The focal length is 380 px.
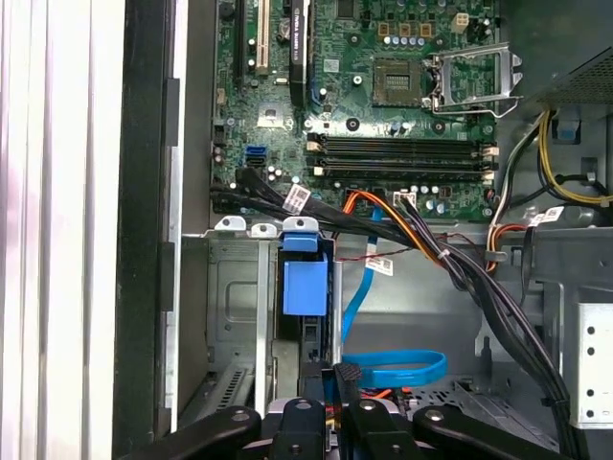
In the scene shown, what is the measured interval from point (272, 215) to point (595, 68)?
0.234 meters

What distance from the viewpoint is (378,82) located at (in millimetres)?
331

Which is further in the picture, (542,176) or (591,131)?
(591,131)

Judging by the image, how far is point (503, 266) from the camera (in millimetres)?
298

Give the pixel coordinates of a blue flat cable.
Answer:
(393, 369)

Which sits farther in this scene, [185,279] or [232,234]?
[185,279]

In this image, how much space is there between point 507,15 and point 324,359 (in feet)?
1.106

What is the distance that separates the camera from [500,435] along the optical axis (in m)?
0.099

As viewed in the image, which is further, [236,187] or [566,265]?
[236,187]

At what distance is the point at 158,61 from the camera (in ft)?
0.563

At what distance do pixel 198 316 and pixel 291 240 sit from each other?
0.157 metres

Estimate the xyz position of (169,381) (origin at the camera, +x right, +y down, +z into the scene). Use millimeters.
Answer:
(-63, 68, 175)

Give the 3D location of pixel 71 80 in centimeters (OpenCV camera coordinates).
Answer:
(-21.7, -14.4, 34.8)

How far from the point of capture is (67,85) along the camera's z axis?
348mm

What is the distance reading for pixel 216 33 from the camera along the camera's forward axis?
332 mm

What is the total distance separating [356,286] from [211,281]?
0.432 ft

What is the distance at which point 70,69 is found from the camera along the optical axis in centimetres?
34.9

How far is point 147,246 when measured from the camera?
170mm
